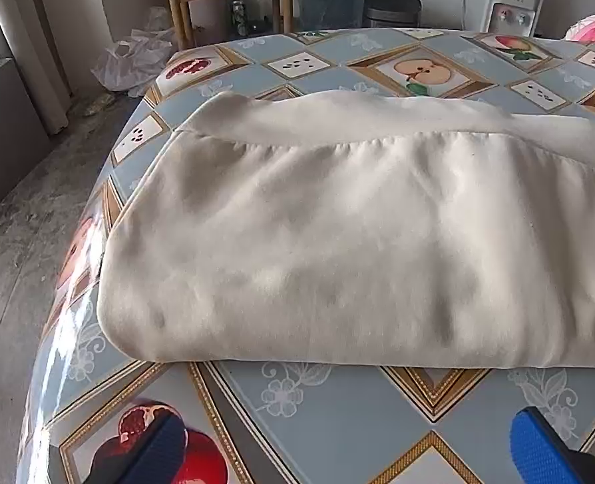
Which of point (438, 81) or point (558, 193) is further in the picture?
point (438, 81)

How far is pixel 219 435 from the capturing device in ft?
0.66

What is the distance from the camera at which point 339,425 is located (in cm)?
19.9

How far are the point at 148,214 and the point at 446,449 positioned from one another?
238mm

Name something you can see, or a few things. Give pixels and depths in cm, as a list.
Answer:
- fruit-print tablecloth (347,465): 18.4 cm
- cream garment (414,251): 22.1 cm

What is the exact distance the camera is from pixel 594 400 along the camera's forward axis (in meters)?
0.19

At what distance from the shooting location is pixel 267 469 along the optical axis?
0.19 meters

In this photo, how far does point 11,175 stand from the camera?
116.9cm

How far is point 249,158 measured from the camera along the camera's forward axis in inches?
12.13

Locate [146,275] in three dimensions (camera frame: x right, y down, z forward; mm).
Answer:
(-88, 17, 226)

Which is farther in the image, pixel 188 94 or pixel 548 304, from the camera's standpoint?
pixel 188 94

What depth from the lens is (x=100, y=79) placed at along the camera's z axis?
140.1 cm

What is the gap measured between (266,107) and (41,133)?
128.2 centimetres

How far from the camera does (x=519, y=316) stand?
18.7cm

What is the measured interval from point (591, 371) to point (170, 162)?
32.8 cm

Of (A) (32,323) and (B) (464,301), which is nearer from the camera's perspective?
(B) (464,301)

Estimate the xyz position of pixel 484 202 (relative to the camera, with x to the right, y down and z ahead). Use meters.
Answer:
(0.112, -0.027, 0.229)

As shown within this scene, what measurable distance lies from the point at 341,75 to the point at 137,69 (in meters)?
1.28
